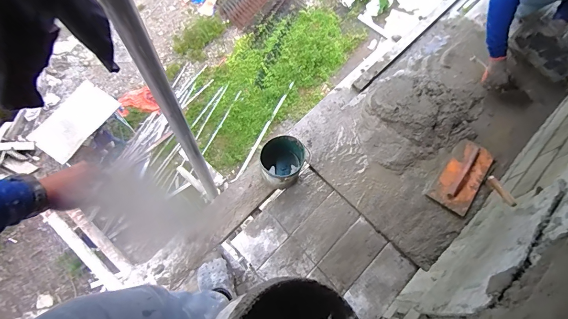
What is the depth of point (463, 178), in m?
1.391
